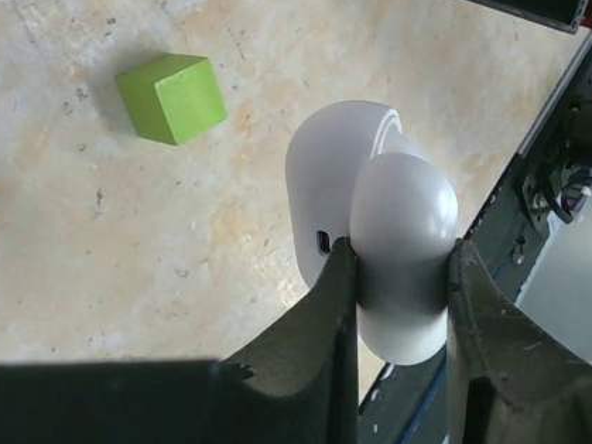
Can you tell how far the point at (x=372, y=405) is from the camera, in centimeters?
I'd estimate 40.8 centimeters.
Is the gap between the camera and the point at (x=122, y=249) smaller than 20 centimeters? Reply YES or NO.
NO
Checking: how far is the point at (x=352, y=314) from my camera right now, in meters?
About 0.105 meters.
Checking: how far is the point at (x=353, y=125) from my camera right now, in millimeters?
It's roughly 139 millimeters from the lens.
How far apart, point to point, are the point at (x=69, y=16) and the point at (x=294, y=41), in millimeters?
I'd say 105 millimeters.
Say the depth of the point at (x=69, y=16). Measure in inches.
Roughly 8.7 inches from the viewpoint.
